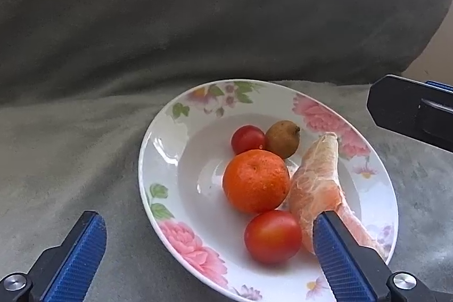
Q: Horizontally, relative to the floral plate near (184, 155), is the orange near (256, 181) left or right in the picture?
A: right
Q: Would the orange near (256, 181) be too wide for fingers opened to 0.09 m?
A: No.
